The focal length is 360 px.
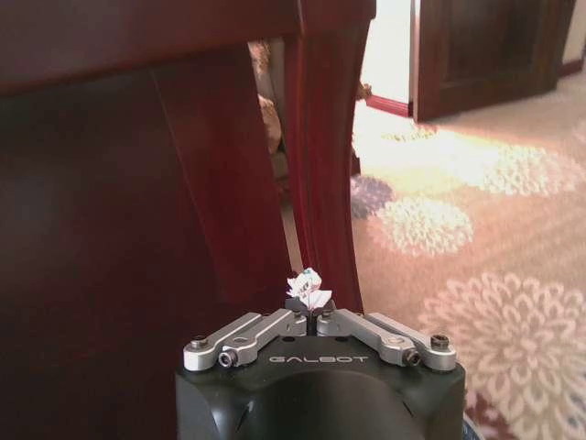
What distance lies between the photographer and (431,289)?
90.8 centimetres

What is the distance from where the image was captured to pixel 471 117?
1864mm

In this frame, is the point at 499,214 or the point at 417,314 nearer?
the point at 417,314

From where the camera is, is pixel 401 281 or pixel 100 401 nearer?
pixel 100 401

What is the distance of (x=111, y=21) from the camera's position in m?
0.217

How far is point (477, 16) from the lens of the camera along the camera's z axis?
5.597 ft

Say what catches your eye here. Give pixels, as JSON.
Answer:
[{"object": "white crumpled paper wad", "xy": [308, 285]}]

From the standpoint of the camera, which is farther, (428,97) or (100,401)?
(428,97)

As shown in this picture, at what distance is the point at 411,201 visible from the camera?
1.274 metres

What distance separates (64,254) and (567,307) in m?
1.069

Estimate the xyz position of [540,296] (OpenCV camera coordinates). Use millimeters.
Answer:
(590, 174, 831)

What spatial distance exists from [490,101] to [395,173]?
917mm

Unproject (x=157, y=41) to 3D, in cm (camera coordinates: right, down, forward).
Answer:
(-8.7, -11.9, 23.4)

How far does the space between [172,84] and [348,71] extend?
43.5cm

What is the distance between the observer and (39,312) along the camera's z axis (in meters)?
0.696

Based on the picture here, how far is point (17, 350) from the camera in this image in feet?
2.233

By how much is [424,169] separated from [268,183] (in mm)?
910

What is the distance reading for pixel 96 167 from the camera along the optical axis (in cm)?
64.4
